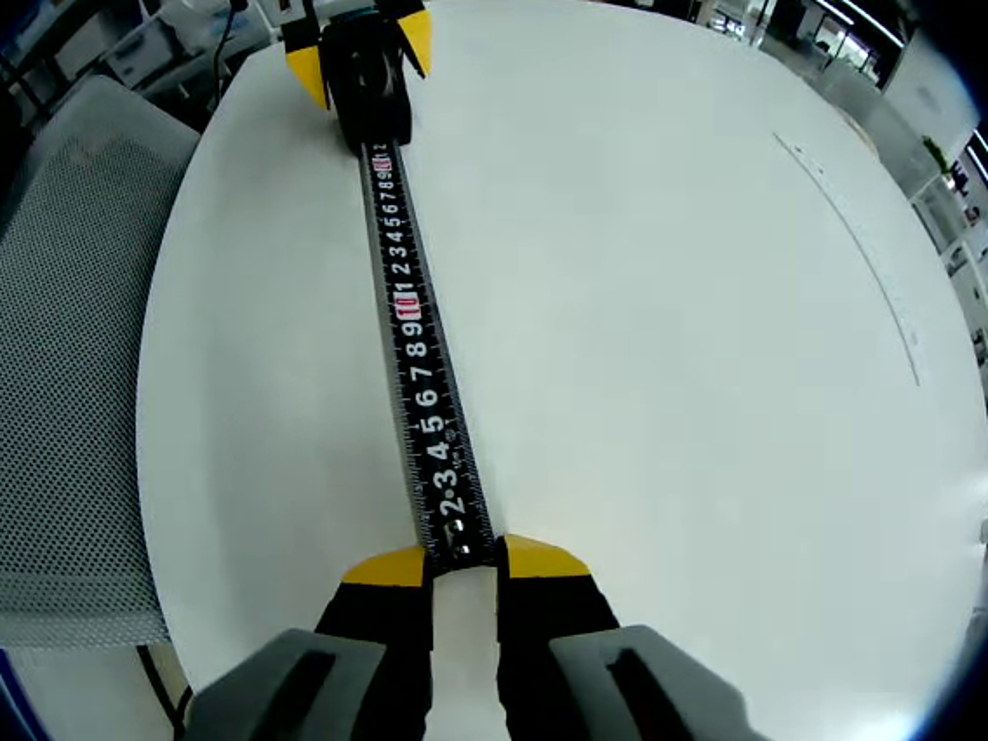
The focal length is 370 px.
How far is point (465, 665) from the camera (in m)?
0.109
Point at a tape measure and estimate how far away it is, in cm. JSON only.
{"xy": [440, 472], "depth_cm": 12.1}
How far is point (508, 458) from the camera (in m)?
0.136
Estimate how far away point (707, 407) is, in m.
0.138
